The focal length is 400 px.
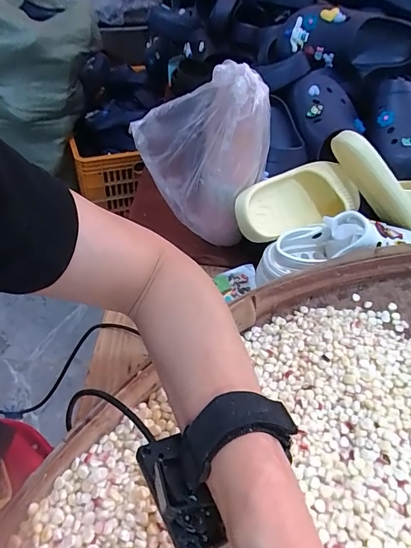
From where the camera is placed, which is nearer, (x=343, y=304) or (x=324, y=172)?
(x=343, y=304)

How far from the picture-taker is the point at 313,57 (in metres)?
0.761

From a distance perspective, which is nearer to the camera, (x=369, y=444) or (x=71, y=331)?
(x=369, y=444)

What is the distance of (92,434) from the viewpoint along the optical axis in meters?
0.363

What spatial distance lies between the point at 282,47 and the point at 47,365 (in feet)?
3.461

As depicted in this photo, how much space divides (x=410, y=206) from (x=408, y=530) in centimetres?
43.1

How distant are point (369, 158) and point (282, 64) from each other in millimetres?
327

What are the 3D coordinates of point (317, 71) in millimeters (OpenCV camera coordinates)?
(211, -385, 750)

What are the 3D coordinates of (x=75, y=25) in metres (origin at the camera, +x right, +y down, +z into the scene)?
(-0.360, -0.687, 1.064)

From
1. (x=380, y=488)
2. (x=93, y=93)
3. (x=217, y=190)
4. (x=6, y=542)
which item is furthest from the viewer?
(x=93, y=93)

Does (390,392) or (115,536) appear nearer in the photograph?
(115,536)

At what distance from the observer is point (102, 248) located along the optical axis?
24.6 centimetres

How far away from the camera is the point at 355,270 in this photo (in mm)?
510

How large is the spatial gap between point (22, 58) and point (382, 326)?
1.110 meters

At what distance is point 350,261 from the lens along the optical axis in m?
0.505

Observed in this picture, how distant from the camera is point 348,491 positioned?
367 mm

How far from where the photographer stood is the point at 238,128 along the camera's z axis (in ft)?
1.571

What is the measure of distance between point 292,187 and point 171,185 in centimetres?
18.4

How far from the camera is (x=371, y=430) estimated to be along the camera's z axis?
40.1 centimetres

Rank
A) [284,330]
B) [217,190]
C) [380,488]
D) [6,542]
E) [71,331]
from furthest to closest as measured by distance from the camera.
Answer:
1. [71,331]
2. [217,190]
3. [284,330]
4. [380,488]
5. [6,542]

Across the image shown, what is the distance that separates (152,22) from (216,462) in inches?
50.73

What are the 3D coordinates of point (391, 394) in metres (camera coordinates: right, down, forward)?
(0.199, 0.128, 0.433)

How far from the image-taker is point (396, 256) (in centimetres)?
52.2
